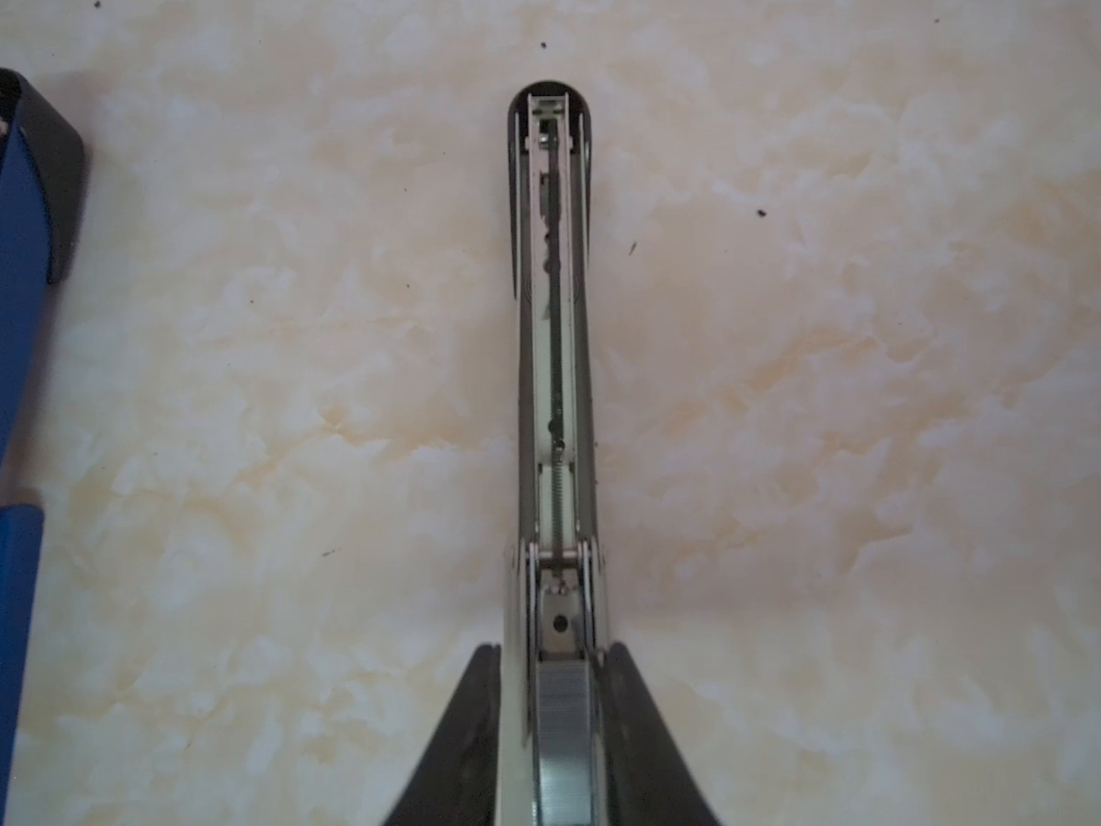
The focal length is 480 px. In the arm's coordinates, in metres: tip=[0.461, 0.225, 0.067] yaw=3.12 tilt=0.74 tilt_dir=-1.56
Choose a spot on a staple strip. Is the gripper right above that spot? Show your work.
Staple strip: pixel (568, 741)
Spot straight below the gripper: (545, 643)
Gap right in the picture ≈ 0.005 m
Gap up in the picture ≈ -0.020 m
Picture right, in the arm's axes = (cos(yaw), sin(yaw)) = (cos(3.12), sin(3.12)) = (-1.000, 0.022)
Picture up, in the arm's axes = (-sin(yaw), cos(yaw)) = (-0.022, -1.000)
Move = gap right × picture right + gap up × picture up = 0.005 × (-1.000, 0.022) + (-0.020) × (-0.022, -1.000) = (-0.005, 0.020) m
New position = tip + move = (0.461, 0.225) + (-0.005, 0.020) = (0.456, 0.245) m
Distance to move = √((-0.005)² + 0.020²) = 0.021 m
Lined up (within 0.02 m)? 0.021 ≥ 0.02, so no
